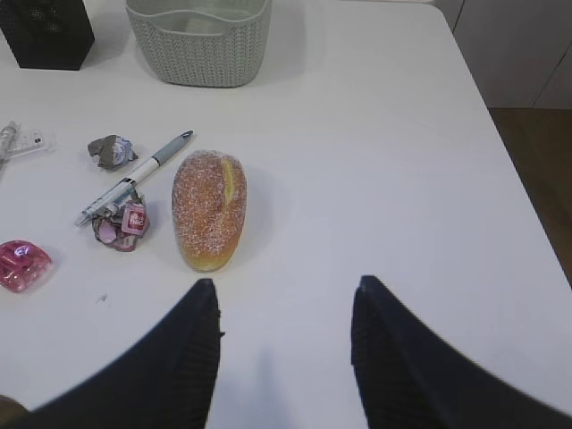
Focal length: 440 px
> To avoid crossing, the arm entering from the image's left edge should take which object, the blue-grey pen at (118, 194) or the pink pencil sharpener at (24, 264)?
The pink pencil sharpener
> Dragging a cursor across the photo from the right edge to the left edge, which would it pass first, the pink pencil sharpener at (24, 264) or the blue-grey pen at (118, 194)?
The blue-grey pen
